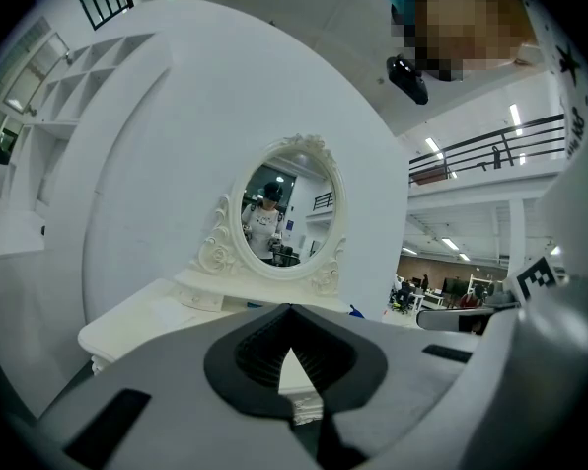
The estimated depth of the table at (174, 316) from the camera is 13 inches.
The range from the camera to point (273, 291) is 23 inches.
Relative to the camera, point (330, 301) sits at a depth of 26 inches.
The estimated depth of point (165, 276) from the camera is 20 inches.
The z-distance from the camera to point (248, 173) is 23 inches.
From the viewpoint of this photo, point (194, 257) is 21 inches away.
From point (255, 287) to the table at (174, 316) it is 12 inches.
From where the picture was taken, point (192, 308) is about 16 inches away.
